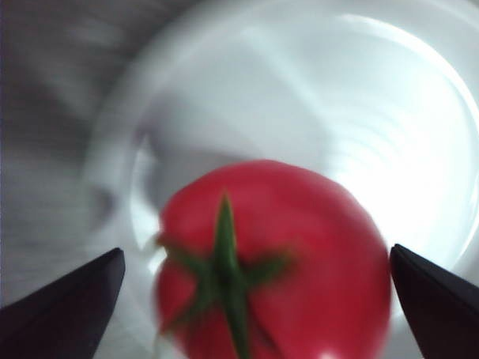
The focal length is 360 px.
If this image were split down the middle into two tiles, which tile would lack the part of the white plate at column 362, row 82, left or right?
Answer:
left
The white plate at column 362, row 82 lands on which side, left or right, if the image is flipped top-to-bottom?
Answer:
right
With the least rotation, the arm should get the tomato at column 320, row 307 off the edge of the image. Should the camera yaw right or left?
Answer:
left
